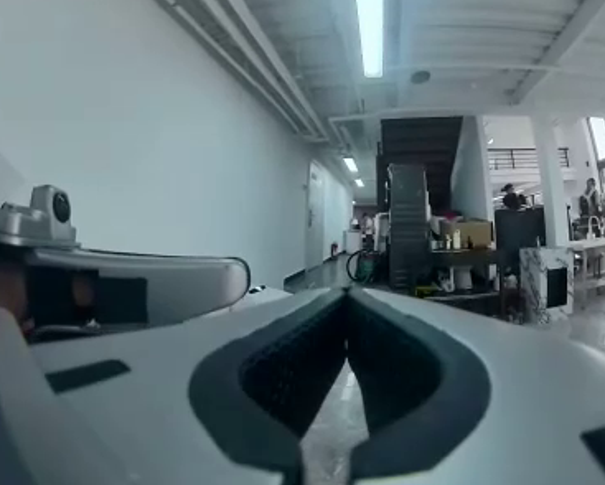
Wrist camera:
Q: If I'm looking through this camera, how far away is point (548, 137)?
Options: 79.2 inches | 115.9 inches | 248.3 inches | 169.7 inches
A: 79.2 inches
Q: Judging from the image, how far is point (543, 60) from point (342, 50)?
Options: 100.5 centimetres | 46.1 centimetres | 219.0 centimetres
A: 219.0 centimetres
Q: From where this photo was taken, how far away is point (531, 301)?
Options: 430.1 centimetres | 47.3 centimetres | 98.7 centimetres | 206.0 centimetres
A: 206.0 centimetres
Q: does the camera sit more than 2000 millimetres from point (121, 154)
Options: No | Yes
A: No
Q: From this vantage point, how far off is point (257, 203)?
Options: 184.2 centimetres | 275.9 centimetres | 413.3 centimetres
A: 275.9 centimetres
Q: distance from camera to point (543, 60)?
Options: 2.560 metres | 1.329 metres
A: 1.329 metres
